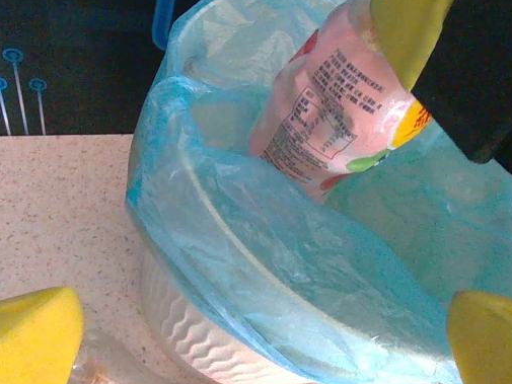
Would moving the pink-labelled bottle seen at (340, 109) left or right bring it to the horizontal centre of the image?
A: left
B: right
A
To head to the pink-labelled bottle seen at (340, 109), should the light-blue bag seen at (337, 290) move down or up in the image?
A: up
B: down
A
In the photo, does the light-blue bag seen at (337, 290) sit to the right or to the left of the fingertips?
A: right
B: left
A
After the gripper moves 20 millimeters in its pointing direction, are the fingertips short of the point level with the light-blue bag seen at (337, 290)?
A: Yes
B: No
A
